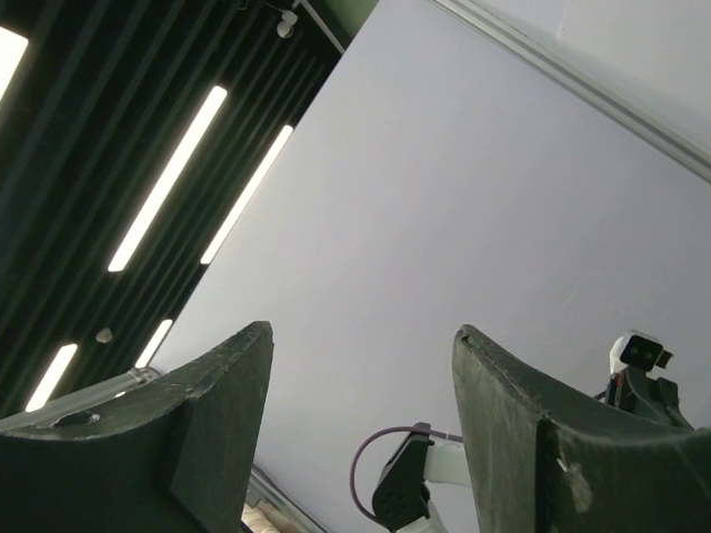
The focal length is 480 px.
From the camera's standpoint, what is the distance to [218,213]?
10.327 ft

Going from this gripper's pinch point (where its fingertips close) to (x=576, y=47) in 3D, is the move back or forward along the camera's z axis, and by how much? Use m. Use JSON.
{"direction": "forward", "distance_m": 0.597}

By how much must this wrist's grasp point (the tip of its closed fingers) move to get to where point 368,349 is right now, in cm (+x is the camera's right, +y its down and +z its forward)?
(2.5, 14.7, 82.0)

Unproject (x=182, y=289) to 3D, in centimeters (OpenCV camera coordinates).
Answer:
(-118.4, 15.8, 333.5)

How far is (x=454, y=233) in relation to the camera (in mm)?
907

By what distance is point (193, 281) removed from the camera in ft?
11.06

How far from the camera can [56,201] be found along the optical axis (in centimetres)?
209.7

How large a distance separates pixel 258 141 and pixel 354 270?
226.4 centimetres

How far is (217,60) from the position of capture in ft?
7.56

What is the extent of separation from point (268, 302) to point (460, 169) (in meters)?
0.47

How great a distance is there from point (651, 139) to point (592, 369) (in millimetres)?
415

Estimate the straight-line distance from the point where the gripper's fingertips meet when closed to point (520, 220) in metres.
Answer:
0.79

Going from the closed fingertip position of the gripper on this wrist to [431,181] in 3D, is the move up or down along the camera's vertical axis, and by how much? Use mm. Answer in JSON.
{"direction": "up", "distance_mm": 181}

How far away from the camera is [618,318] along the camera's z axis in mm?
843

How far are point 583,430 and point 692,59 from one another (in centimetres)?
71.0

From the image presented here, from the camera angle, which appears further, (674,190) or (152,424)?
(674,190)

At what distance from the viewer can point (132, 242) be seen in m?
2.65

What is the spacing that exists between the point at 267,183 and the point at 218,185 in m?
2.12

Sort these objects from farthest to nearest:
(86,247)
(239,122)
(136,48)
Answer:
(239,122) → (86,247) → (136,48)

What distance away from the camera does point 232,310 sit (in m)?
1.04

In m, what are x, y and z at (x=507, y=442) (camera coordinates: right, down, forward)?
(0.028, 0.033, 0.088)

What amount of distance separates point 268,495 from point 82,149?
1.72m

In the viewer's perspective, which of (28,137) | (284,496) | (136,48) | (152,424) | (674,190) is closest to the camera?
(152,424)

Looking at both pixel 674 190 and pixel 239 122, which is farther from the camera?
pixel 239 122

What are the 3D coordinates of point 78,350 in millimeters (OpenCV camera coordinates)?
(-1628, 494, 2850)

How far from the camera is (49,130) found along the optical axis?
186.4 centimetres
